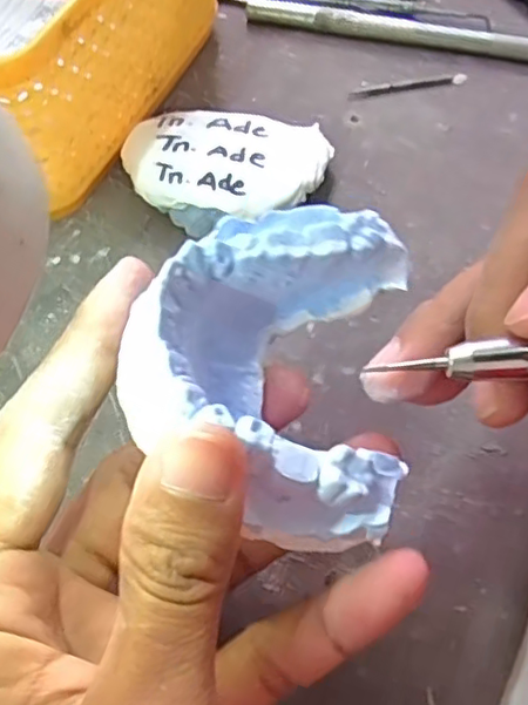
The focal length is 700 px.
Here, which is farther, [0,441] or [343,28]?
[343,28]

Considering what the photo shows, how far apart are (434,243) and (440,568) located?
109mm

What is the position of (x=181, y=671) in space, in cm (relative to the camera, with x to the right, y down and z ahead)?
(-1.4, 5.2, 11.1)

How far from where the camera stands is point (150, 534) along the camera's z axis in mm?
120

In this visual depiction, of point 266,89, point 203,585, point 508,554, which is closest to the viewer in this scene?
point 203,585

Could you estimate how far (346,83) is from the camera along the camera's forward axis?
0.276 meters

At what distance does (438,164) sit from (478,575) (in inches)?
5.71

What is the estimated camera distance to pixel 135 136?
0.243 meters

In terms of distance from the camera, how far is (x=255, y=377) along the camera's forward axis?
6.27 inches

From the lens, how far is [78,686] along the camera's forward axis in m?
0.120

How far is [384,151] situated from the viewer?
25.9cm

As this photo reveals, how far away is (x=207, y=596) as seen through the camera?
0.390 feet

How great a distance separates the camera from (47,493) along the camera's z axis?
13.6cm

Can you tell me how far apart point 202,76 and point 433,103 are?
0.089 m

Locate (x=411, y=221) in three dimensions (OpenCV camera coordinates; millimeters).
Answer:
(50, -45, 244)

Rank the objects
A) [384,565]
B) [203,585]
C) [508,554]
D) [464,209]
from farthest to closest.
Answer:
[464,209]
[508,554]
[384,565]
[203,585]

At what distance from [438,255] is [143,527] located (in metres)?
0.154

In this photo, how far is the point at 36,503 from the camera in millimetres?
134

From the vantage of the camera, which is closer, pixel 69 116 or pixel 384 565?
pixel 384 565

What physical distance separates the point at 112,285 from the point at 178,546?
6.1cm

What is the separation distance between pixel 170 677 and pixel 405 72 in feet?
0.802

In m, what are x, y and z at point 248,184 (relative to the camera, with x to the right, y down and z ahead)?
(-0.005, -0.053, 0.227)

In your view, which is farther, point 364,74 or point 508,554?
point 364,74
